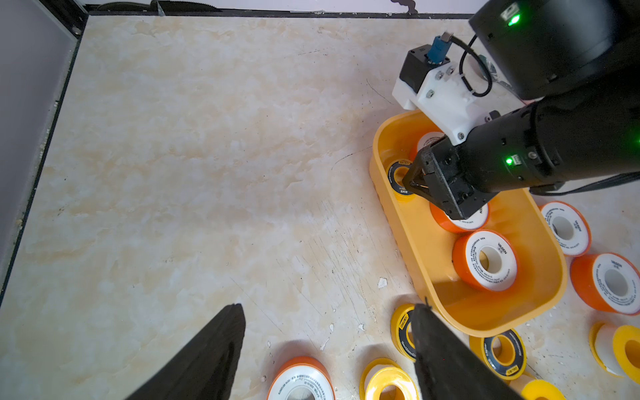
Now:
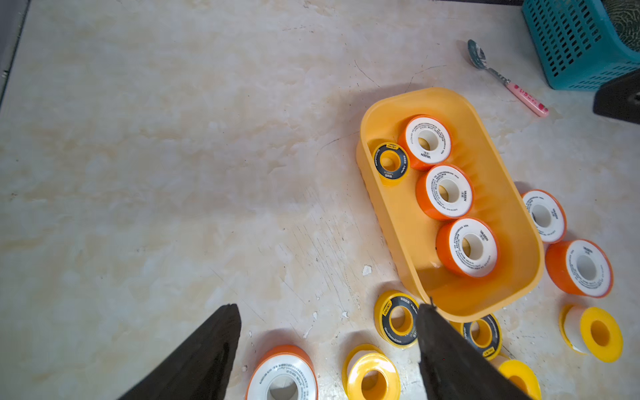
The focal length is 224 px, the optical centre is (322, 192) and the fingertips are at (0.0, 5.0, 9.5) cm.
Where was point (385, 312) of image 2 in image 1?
[401, 325]
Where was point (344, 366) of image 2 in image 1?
[361, 380]
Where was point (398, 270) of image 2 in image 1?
[414, 283]
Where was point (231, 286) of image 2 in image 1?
[250, 296]
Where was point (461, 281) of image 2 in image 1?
[480, 295]
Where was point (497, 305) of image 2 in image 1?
[518, 319]
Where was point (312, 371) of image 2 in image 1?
[329, 383]
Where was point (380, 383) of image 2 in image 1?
[398, 399]
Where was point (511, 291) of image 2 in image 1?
[534, 306]
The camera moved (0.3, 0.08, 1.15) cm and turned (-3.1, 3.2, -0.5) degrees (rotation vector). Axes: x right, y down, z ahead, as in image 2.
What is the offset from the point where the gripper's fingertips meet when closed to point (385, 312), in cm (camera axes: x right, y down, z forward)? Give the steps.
Same point in image 1: (401, 325)
Lens distortion: small
With the camera's turn undone = (401, 325) rotated by (3.1, -3.2, 0.5) degrees = (384, 308)
Shift in y = 308 − 312 = -4 px, too small to triangulate
Estimated depth ≈ 25.7 cm
Right of the camera ≈ 7.2 cm
Down from the camera ≈ 12.9 cm
From the fingertips = (right, down, depth) − fingertips = (7.2, 12.9, 25.7) − (0.0, 5.0, 9.5) = (7.2, 7.9, 16.2) cm
Is that point where the fingertips would close? no
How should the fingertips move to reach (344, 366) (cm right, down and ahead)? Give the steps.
Same point in image 1: (361, 380)
Lens distortion: small
With the camera's turn undone = (361, 380) rotated by (3.1, -3.2, 0.5) degrees = (345, 359)
Shift in y = 359 − 366 = -7 px, too small to triangulate
Estimated depth ≈ 25.1 cm
Right of the camera ≈ 2.5 cm
Down from the camera ≈ 18.3 cm
From the fingertips = (right, down, depth) − fingertips = (2.5, 18.3, 25.1) − (0.0, 5.0, 9.5) = (2.5, 13.3, 15.6) cm
Is that point where the fingertips would close? no
